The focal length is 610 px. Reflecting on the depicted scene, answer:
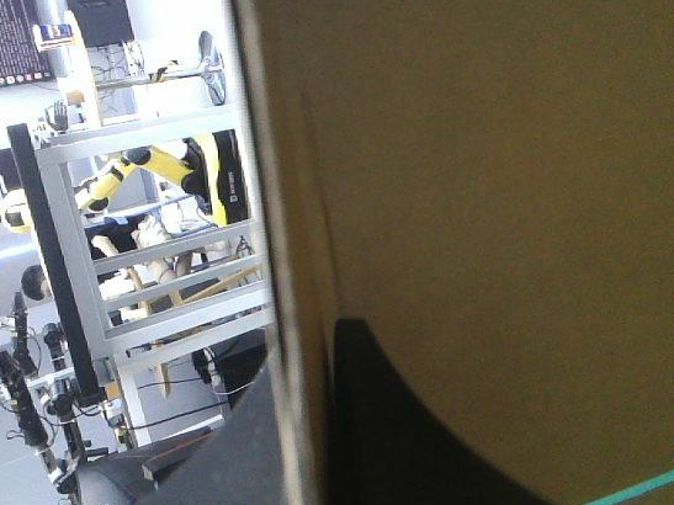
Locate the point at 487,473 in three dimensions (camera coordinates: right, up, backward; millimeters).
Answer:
(17, -24, -71)

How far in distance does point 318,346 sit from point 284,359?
0.035 feet

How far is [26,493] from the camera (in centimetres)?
292.0

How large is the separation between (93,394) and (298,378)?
1646mm

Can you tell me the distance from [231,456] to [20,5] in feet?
15.015

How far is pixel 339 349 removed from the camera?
4.09 inches

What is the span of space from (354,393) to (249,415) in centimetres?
1.6

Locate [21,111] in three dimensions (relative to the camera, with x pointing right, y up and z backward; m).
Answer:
(-2.052, 0.920, -3.887)

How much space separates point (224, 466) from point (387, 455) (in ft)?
0.062

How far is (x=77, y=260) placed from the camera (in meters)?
1.494

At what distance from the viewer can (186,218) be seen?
3627 millimetres

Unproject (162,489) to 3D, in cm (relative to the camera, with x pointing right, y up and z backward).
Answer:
(-1.9, -2.6, -6.9)

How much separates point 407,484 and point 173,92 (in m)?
3.863

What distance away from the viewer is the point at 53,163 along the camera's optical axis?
1.418m

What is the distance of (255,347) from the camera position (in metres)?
2.529

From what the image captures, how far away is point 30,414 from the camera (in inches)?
70.60

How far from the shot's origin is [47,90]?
392.7 centimetres

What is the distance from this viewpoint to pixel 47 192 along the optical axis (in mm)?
1420
